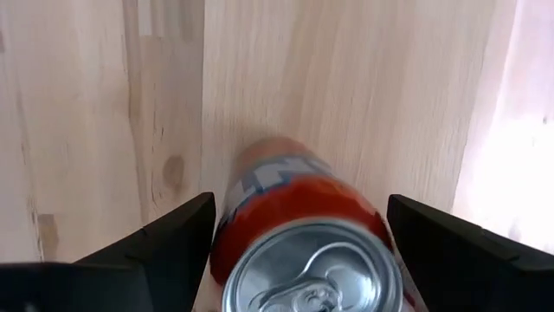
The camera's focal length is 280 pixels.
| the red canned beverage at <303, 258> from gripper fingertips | 1 inch |
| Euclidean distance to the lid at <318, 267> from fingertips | 1 inch |
